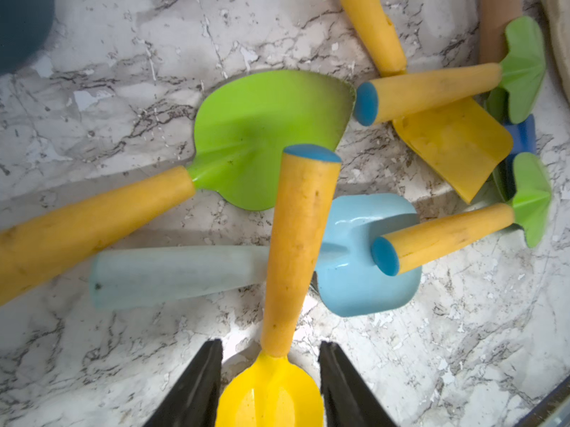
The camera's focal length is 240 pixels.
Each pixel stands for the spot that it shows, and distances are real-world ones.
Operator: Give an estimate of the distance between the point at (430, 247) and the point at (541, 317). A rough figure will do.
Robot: 18 centimetres.
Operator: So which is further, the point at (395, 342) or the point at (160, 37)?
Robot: The point at (395, 342).
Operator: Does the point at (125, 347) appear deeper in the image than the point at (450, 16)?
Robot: No.
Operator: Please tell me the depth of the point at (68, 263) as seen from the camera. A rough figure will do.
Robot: 10 centimetres.
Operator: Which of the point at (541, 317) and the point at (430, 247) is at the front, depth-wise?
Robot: The point at (430, 247).
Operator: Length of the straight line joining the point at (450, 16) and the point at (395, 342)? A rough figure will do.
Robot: 25 centimetres.
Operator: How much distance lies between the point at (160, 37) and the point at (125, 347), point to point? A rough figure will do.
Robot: 16 centimetres.
